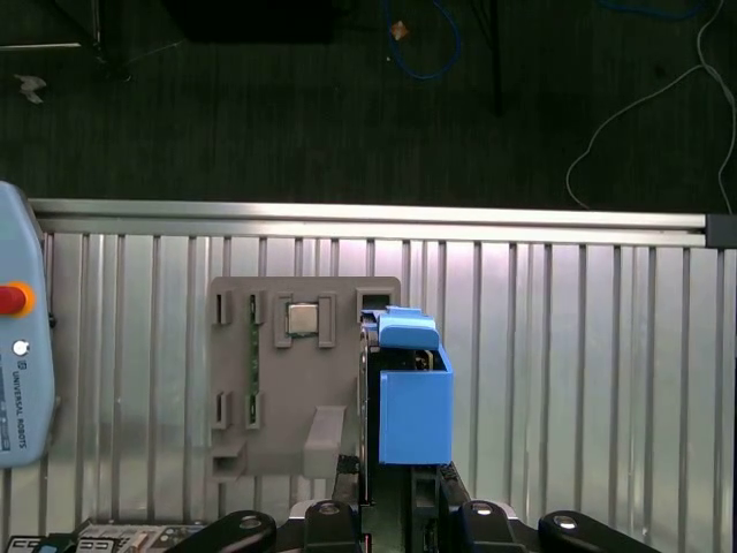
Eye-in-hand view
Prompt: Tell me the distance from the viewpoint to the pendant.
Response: about 46.0 cm

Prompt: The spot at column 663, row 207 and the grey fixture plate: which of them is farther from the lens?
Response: the spot at column 663, row 207

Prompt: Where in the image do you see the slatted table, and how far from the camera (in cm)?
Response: column 598, row 380, 50.8 cm

